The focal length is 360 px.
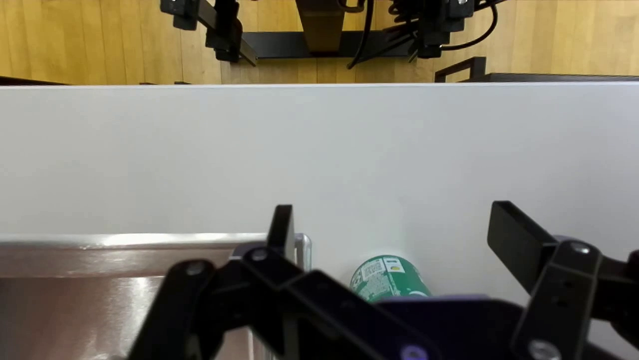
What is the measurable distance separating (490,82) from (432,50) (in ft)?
0.26

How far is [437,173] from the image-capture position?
0.27m

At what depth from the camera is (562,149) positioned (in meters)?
0.27

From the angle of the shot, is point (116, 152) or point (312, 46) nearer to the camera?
point (116, 152)

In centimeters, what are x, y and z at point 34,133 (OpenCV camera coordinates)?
(-21.3, -3.1, 26.9)

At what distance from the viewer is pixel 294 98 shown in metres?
0.26

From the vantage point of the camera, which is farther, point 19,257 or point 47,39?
point 47,39

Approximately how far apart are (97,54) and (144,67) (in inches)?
5.72

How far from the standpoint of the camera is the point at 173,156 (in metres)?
0.27

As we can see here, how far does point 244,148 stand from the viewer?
0.27 m

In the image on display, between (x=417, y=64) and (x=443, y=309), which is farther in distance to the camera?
(x=417, y=64)

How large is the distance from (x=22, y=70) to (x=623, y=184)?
1465 millimetres

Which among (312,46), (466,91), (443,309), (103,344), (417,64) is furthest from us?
(417,64)

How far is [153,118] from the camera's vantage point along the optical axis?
10.46 inches

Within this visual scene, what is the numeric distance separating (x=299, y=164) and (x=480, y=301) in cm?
19.2

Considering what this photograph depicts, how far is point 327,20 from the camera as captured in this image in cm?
66.6

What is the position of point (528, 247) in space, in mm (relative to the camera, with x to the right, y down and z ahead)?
(75, 26, 132)

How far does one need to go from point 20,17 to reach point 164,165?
1230 mm

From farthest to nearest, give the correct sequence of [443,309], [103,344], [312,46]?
[312,46]
[103,344]
[443,309]

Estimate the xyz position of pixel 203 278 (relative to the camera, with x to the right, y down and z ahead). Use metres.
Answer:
(-0.034, 0.029, 0.104)

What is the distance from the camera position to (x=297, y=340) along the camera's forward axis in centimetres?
9.4

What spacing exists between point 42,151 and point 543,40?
1233 mm

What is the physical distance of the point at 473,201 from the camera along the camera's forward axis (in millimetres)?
274
